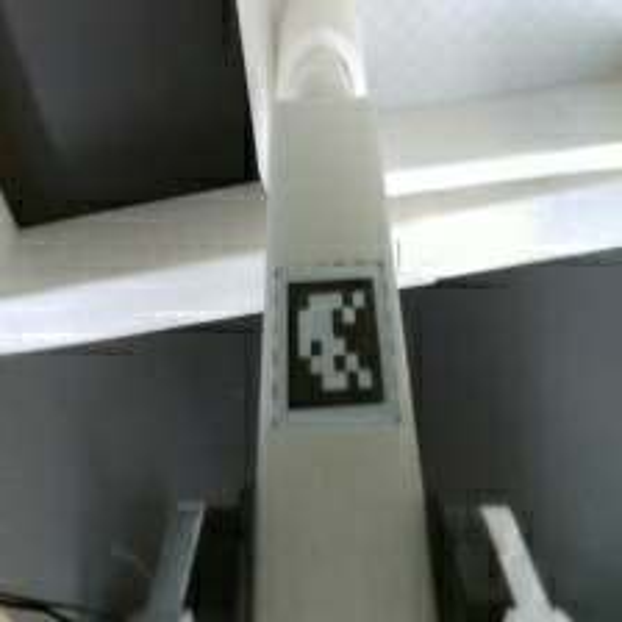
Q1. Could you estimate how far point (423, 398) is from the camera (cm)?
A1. 26.9 cm.

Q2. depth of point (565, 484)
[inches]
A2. 12.0 in.

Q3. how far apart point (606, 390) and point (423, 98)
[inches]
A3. 6.7 in.

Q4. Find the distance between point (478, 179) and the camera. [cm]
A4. 17.6 cm.

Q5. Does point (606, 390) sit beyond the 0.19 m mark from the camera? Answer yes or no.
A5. Yes.

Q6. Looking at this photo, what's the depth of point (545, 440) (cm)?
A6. 28.4 cm.

